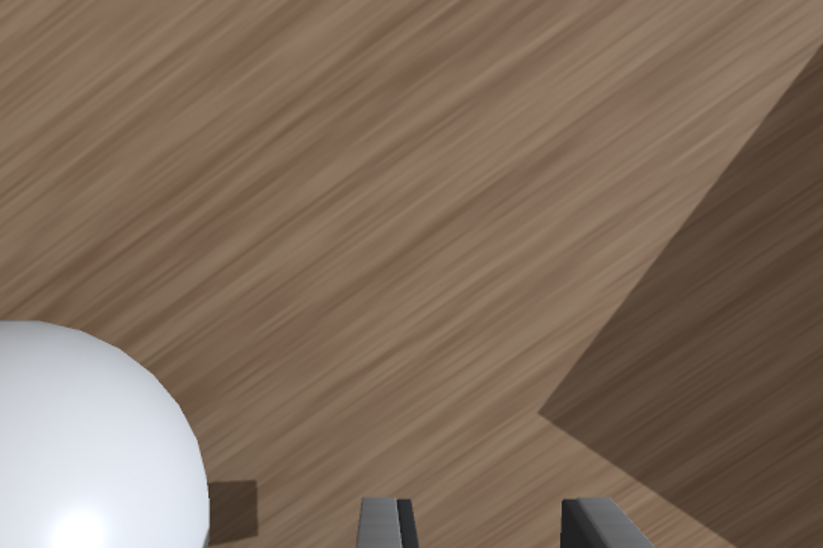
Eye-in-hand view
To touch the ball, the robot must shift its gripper 5.3 cm to the left, 2.0 cm up and 2.3 cm back.
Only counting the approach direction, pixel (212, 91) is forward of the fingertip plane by 2.4 cm.
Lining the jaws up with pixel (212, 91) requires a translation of 4.2 cm to the left and 6.3 cm up.
